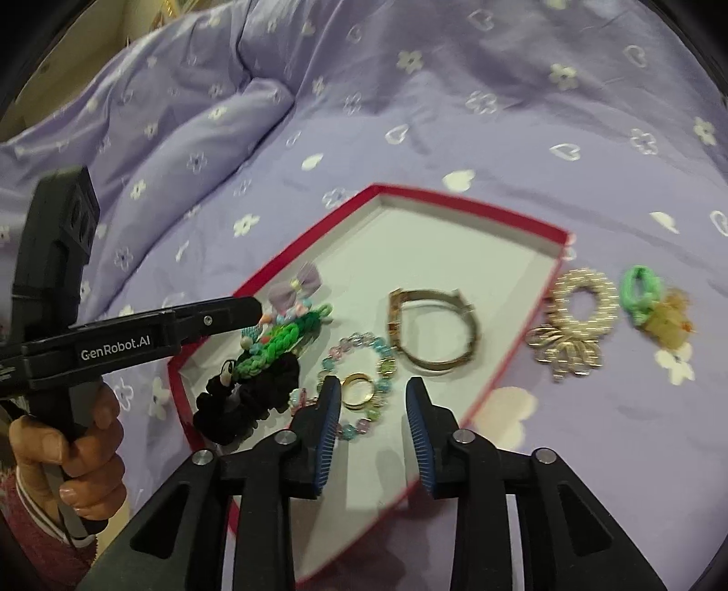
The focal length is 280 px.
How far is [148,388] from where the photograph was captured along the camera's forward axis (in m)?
0.224

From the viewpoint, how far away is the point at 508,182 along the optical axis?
9.89 inches

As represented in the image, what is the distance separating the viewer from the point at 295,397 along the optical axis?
0.549ft

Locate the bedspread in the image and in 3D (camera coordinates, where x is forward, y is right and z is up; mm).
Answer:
(455, 114), at (311, 121, 280)

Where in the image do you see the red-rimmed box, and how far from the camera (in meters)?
[523, 218], 0.192 meters

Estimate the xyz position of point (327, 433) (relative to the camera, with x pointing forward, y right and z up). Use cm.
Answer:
(8.4, -1.4, -3.9)

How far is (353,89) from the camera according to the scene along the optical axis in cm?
39.3

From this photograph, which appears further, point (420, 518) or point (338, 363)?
point (338, 363)

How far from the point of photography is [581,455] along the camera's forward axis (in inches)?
4.06

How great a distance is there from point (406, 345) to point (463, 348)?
38mm

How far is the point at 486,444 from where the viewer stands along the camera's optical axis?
2.86 inches

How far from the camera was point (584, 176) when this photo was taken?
0.206m

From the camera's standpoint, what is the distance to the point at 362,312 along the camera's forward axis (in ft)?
0.691

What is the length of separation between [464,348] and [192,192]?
0.583 metres

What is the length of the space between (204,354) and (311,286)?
0.389ft

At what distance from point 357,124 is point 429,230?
11.69 inches

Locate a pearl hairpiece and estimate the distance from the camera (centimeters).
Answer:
[580,309], 15.2 centimeters

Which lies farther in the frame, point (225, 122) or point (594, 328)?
point (225, 122)

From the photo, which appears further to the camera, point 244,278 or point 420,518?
point 244,278

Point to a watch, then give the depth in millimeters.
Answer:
(432, 332), 182 millimeters

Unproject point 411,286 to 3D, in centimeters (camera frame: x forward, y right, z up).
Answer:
(21.3, 3.2, 2.0)
